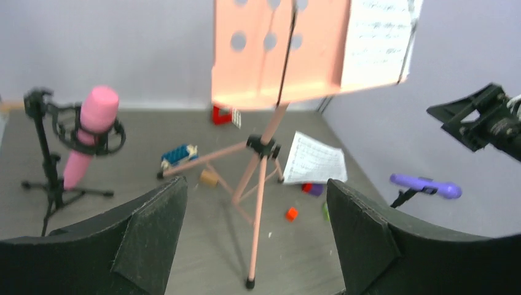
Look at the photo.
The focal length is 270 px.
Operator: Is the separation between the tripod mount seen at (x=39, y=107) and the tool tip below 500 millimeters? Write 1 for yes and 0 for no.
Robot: 1
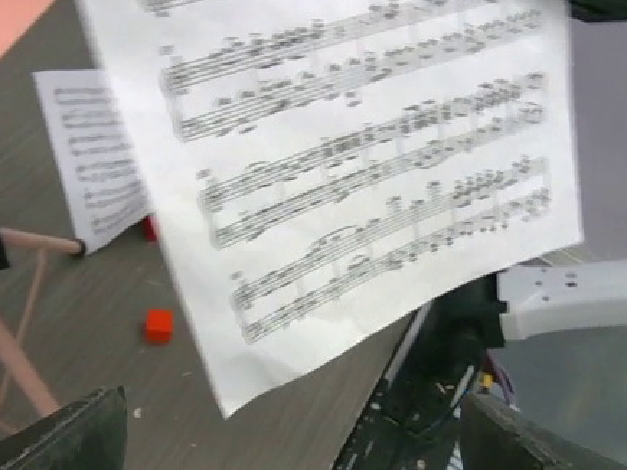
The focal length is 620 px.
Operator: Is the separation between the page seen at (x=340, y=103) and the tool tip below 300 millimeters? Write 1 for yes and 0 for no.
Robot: 1
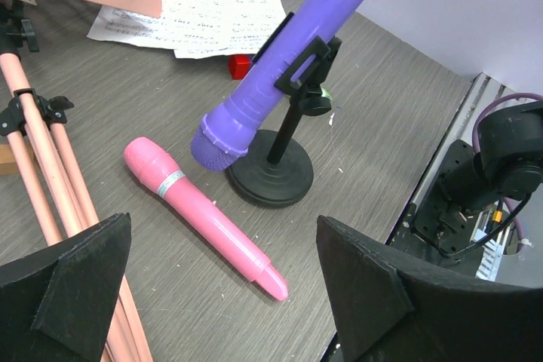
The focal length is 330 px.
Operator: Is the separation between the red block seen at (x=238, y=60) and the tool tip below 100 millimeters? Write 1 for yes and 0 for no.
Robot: 0
